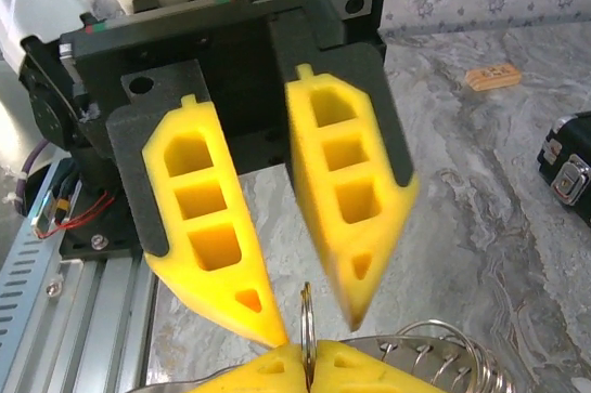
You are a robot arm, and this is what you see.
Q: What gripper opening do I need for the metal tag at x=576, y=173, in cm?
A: roughly 2.5 centimetres
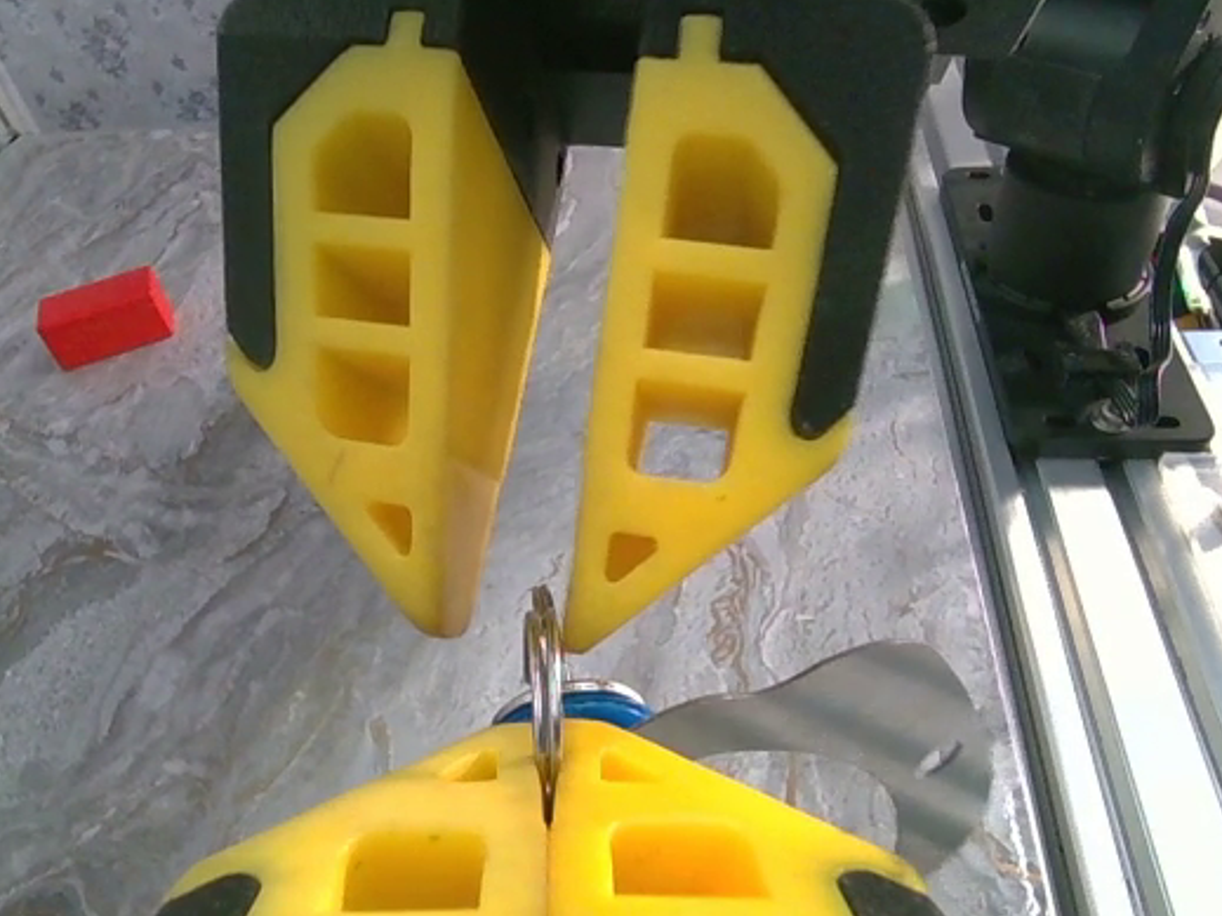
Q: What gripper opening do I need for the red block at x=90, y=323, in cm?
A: roughly 3.7 centimetres
